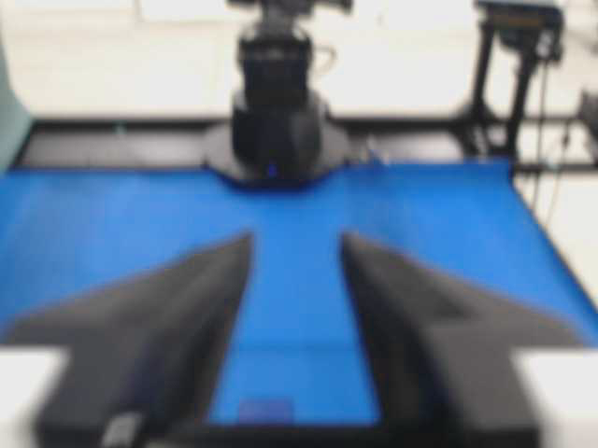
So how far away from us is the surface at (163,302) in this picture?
That's 10.1 centimetres.
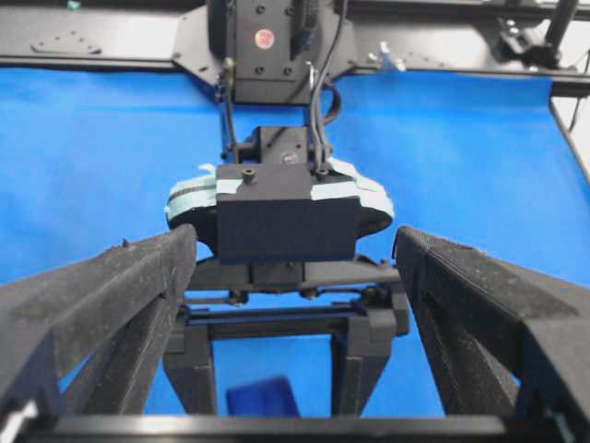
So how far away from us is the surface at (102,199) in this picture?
That's 49.4 centimetres.
